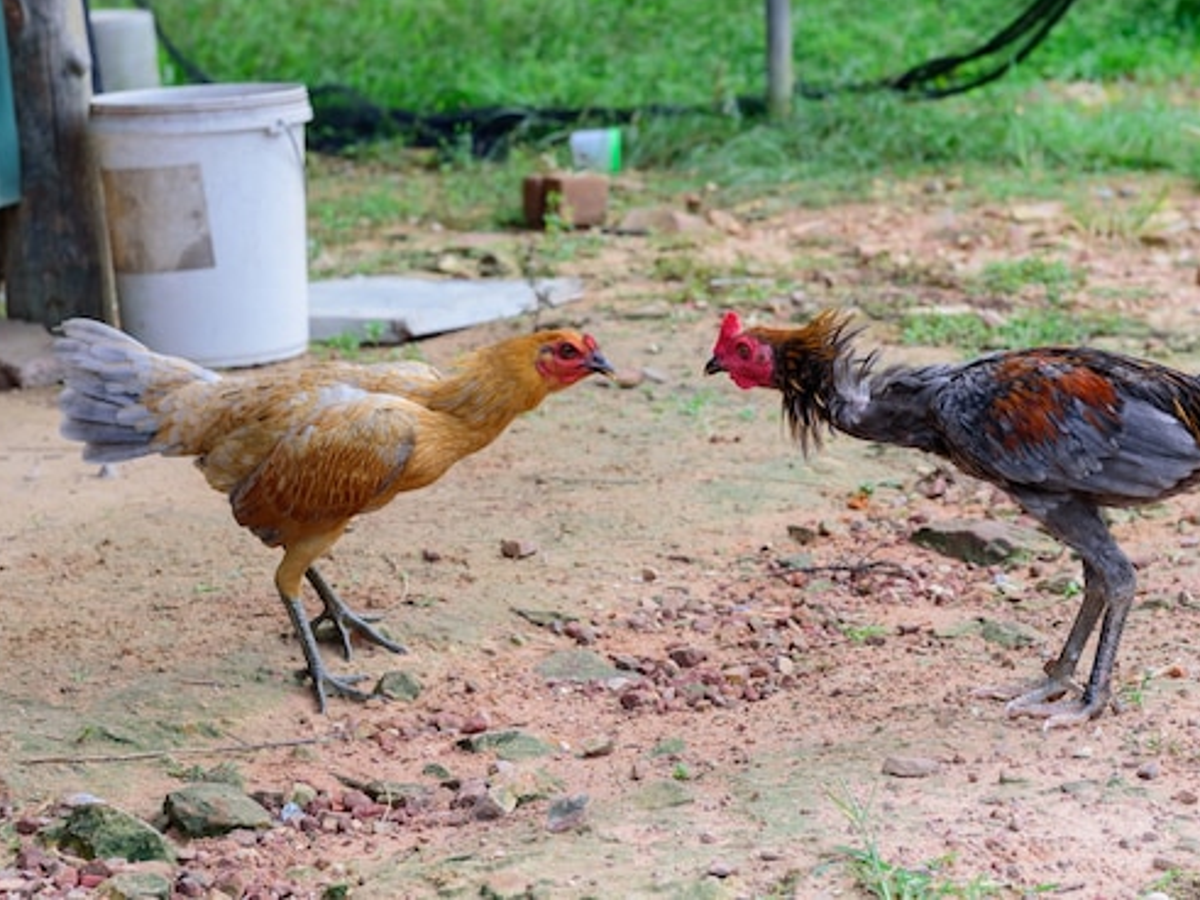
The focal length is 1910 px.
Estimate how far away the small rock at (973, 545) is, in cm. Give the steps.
Endpoints: (909, 539), (1052, 542)
Actual span ≈ 41.1 cm
Apparent span = √((1052 − 909)² + (542 − 539)²) = 143 px
Distance from the camera = focal length × actual span / apparent span = 1910 × 41.1 / 143 = 549.0 cm
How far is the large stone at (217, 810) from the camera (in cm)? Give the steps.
Endpoints: (168, 823), (264, 807)
Actual span ≈ 20.3 cm
Apparent span = √((264 − 168)² + (823 − 807)²) = 97 px
Distance from the camera = focal length × actual span / apparent span = 1910 × 20.3 / 97 = 399.7 cm
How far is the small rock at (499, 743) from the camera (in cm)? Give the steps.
Endpoints: (457, 745), (552, 745)
Actual span ≈ 21.8 cm
Apparent span = 552 − 457 = 95 px
Distance from the camera = focal length × actual span / apparent span = 1910 × 21.8 / 95 = 438.3 cm
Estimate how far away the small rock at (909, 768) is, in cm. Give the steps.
Endpoints: (881, 765), (938, 770)
Actual span ≈ 12.0 cm
Apparent span = √((938 − 881)² + (770 − 765)²) = 57 px
Distance from the camera = focal length × actual span / apparent span = 1910 × 12.0 / 57 = 402.1 cm
